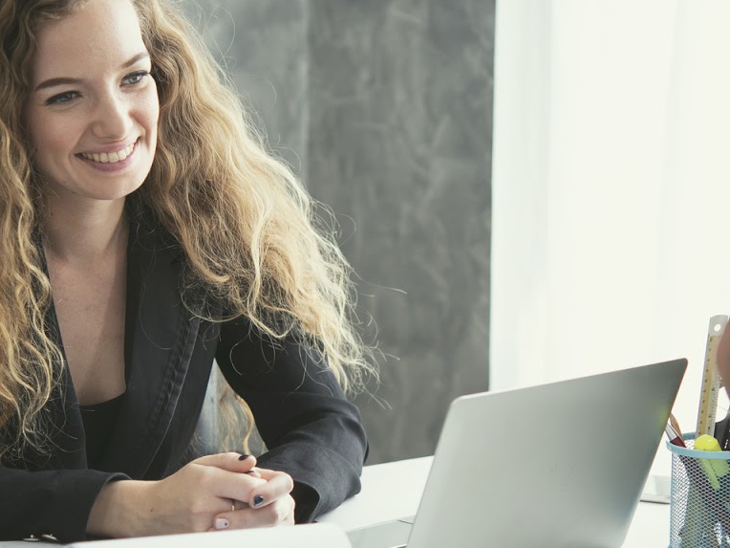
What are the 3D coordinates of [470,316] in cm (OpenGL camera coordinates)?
(25, -10, -320)

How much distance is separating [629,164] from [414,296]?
76 centimetres

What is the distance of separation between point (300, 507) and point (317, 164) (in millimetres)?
2040

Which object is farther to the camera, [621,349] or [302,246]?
[621,349]

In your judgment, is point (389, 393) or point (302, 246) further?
point (389, 393)

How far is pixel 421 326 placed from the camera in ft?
10.9

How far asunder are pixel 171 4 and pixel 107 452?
2.27 feet

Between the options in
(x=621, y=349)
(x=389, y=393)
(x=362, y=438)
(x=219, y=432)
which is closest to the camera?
(x=362, y=438)

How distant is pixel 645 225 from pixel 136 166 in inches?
49.5

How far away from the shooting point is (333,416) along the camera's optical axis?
5.80ft

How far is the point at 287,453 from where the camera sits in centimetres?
159

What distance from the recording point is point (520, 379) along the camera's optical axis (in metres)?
2.99

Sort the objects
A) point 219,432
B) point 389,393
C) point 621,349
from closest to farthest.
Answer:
point 219,432, point 621,349, point 389,393

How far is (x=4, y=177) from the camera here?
172 cm

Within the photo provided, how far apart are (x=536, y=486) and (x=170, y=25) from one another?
0.99 m

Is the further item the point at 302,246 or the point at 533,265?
the point at 533,265

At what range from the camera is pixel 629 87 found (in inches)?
107

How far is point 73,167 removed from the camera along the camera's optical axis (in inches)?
69.1

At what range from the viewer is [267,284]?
190 cm

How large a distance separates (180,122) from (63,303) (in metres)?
0.32

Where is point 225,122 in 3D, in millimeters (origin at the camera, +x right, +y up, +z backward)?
(-203, 218, -1984)

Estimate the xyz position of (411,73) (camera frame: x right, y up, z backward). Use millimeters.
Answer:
(110, 477, -3263)

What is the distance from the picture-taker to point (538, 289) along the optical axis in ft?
9.69
